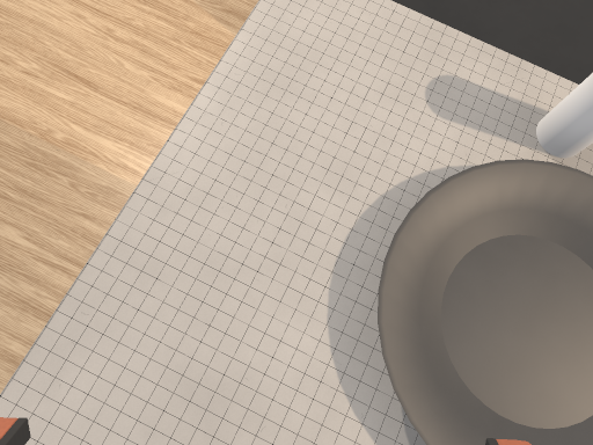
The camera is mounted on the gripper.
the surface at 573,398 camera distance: 10.3 in
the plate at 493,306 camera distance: 10.8 in
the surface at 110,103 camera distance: 42.7 in
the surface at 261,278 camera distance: 10.7 in
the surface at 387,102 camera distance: 12.4 in
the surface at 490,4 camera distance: 27.3 in
